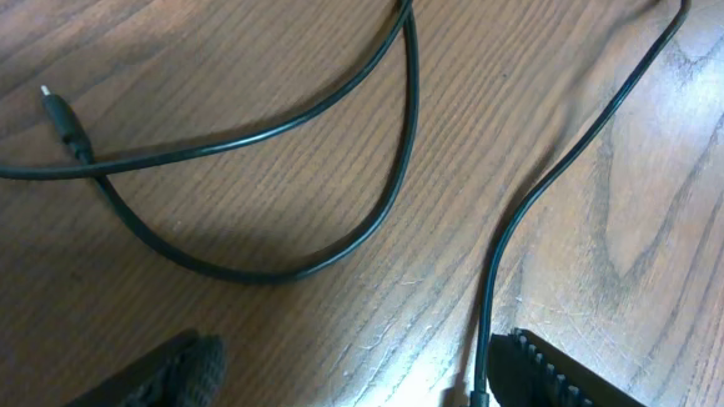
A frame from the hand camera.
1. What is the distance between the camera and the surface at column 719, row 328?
Approximately 19.5cm.
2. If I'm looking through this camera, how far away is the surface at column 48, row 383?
Approximately 13.8cm.
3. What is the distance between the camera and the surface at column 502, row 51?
Approximately 21.2cm.
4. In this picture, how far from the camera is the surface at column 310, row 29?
Approximately 19.4cm.
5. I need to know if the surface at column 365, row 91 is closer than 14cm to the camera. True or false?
False.
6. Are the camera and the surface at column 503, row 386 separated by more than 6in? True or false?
False.
